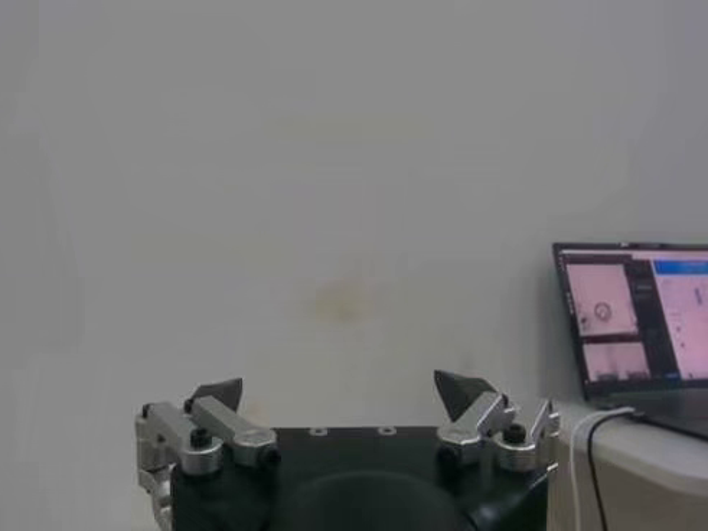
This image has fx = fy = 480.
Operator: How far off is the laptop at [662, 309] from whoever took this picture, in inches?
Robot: 32.1
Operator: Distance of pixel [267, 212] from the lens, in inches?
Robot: 28.3
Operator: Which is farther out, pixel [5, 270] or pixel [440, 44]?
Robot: pixel [440, 44]
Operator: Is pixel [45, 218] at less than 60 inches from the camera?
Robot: yes
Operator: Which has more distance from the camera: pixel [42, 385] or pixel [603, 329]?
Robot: pixel [603, 329]
